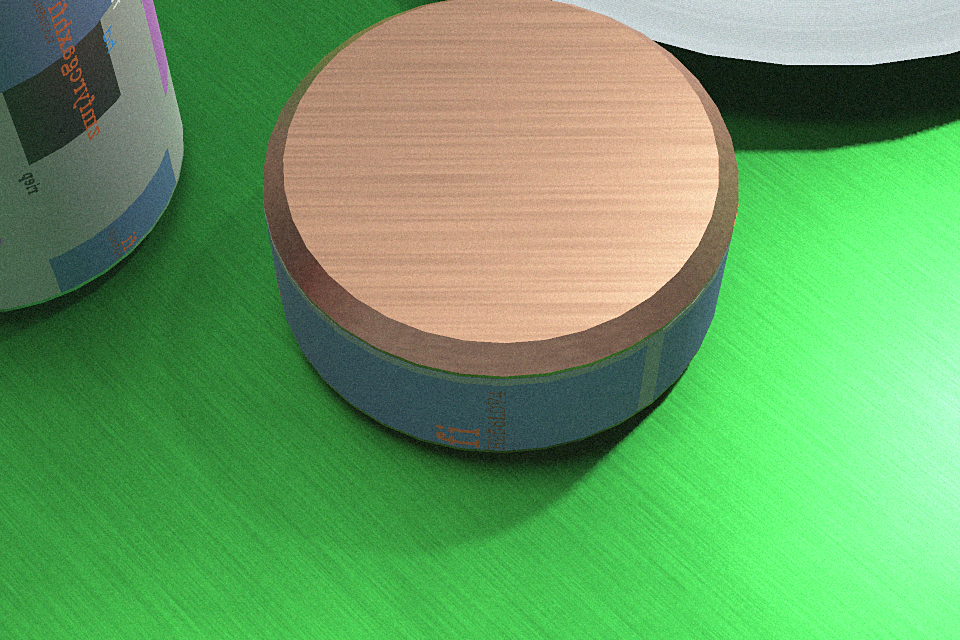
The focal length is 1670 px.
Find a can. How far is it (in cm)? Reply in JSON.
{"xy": [500, 221], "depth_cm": 28.7}
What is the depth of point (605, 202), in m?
0.289
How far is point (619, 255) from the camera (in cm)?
28.3
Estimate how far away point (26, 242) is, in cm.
29.9
